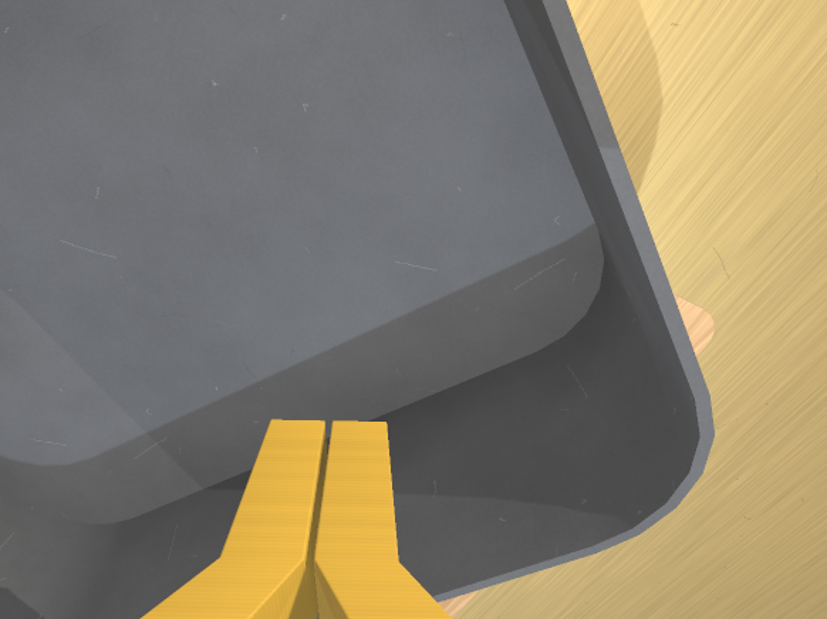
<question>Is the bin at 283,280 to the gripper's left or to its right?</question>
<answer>left</answer>
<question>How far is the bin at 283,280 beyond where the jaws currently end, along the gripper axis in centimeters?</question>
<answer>around 11.5 centimeters</answer>
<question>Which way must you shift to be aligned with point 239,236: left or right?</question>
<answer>left</answer>
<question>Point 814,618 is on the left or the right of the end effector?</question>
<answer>right</answer>
